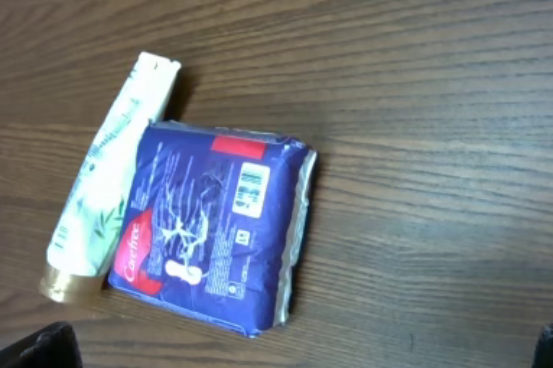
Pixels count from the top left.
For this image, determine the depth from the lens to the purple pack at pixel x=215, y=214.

30.2 centimeters.

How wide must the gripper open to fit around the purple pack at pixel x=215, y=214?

12.5 centimeters.

